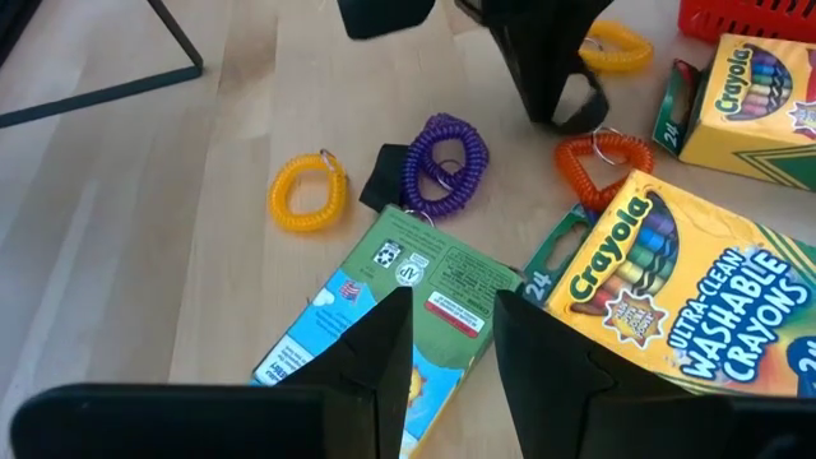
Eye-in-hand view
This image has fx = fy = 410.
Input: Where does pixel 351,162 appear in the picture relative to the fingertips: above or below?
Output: Pixel 351,162 appears above the fingertips in the picture.
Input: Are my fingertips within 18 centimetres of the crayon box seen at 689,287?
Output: Yes
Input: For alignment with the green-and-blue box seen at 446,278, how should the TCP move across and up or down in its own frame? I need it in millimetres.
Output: Go 5 millimetres right and 23 millimetres down.
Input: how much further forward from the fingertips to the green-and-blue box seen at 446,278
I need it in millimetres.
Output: 65 millimetres forward.
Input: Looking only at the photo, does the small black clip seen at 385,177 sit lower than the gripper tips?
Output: No.
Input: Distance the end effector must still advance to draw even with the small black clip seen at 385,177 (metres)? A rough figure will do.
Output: Estimated 0.13 metres.
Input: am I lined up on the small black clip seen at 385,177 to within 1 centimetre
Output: No
